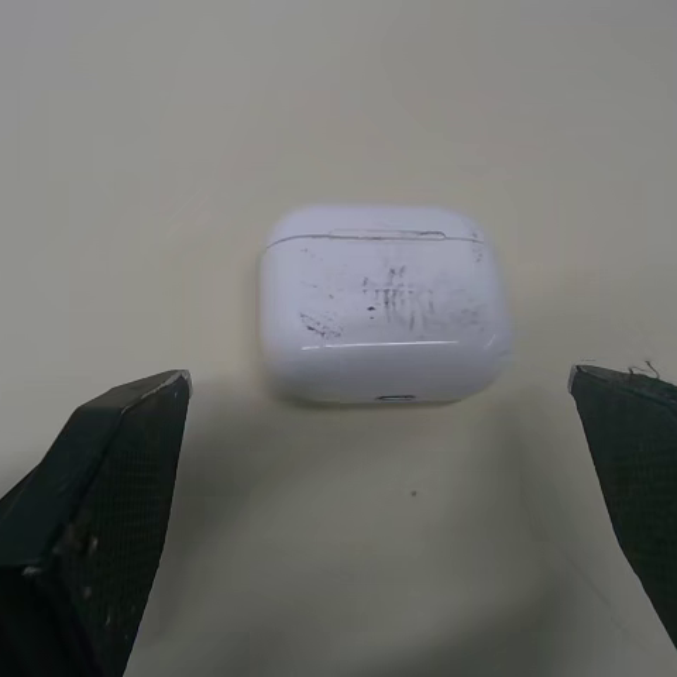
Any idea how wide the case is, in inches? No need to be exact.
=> 2 inches
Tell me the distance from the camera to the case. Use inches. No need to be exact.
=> 4 inches
